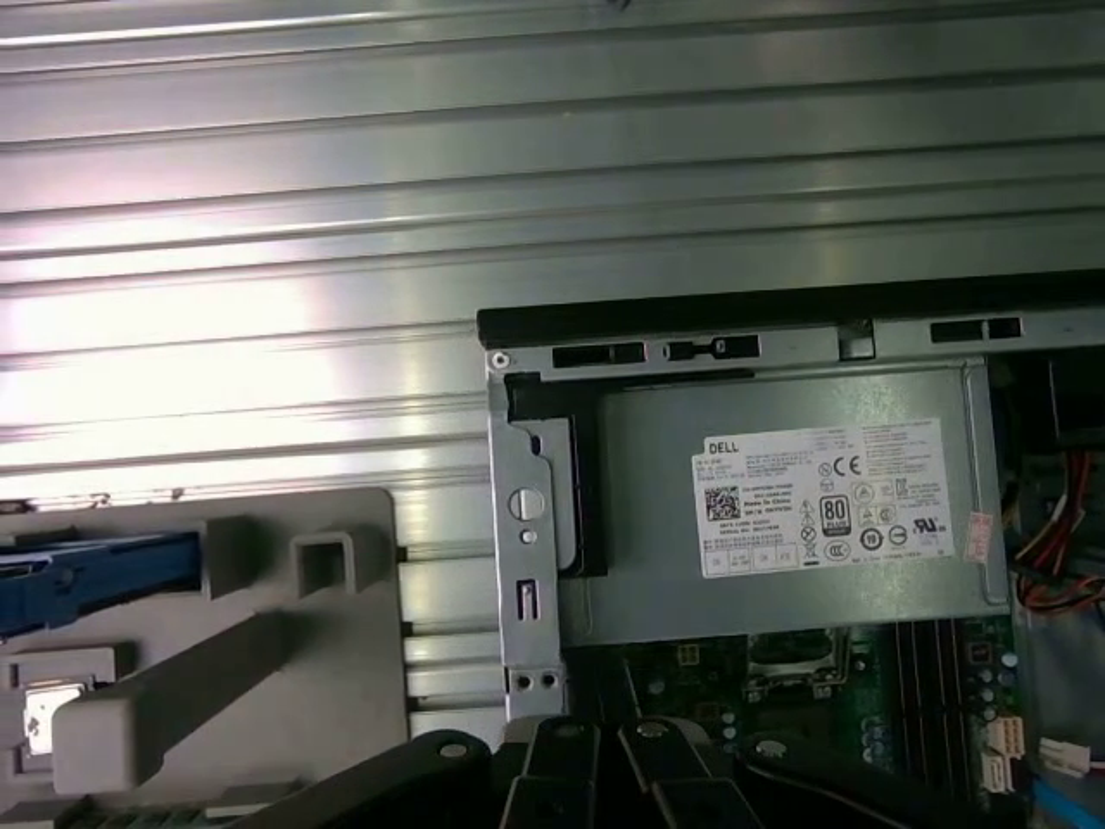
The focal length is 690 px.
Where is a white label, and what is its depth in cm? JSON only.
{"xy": [841, 496], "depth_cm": 20.7}
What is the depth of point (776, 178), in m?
0.37
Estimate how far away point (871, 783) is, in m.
0.10
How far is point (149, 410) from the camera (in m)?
0.37
